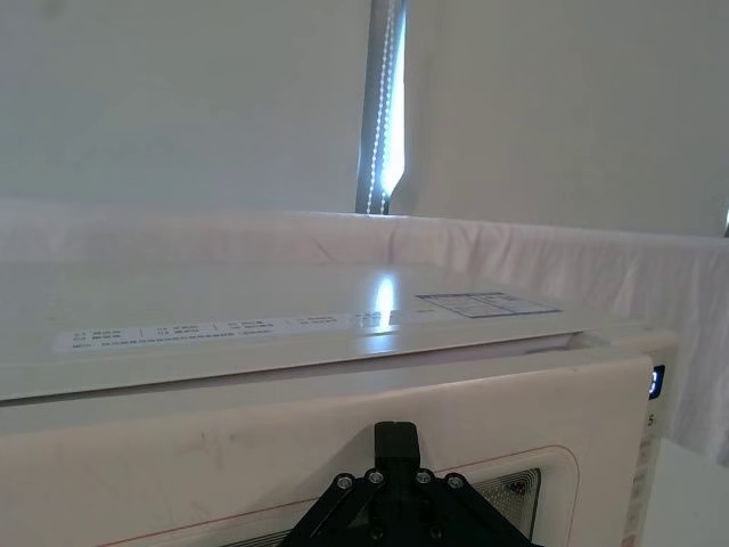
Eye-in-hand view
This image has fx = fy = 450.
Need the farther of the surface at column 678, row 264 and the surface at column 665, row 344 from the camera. The surface at column 678, row 264, it's more distant.
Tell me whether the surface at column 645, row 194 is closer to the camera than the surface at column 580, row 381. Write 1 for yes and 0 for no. 0
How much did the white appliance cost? I can't tell from the photo.
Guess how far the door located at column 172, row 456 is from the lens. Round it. The door located at column 172, row 456 sits about 15 centimetres away.
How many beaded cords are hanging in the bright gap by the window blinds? Two strands.
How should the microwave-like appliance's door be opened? Pull it gently by its edge and let it swing out slowly without forcing it.
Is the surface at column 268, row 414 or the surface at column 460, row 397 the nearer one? It looks like the surface at column 268, row 414 is nearer.
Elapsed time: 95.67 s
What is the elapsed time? 95.67 s
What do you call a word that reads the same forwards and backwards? A palindrome.
